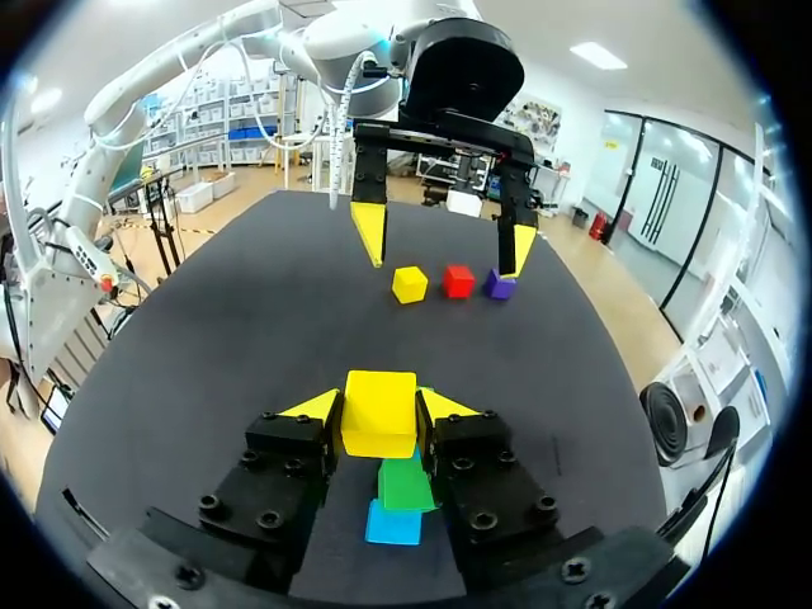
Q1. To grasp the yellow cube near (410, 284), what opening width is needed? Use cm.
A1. 4.1 centimetres

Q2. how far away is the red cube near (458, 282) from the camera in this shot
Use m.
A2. 0.328 metres

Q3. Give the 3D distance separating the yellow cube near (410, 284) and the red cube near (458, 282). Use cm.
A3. 6.6 centimetres

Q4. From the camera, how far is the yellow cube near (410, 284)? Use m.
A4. 0.307 metres

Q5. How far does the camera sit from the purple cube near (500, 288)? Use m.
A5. 0.343 metres

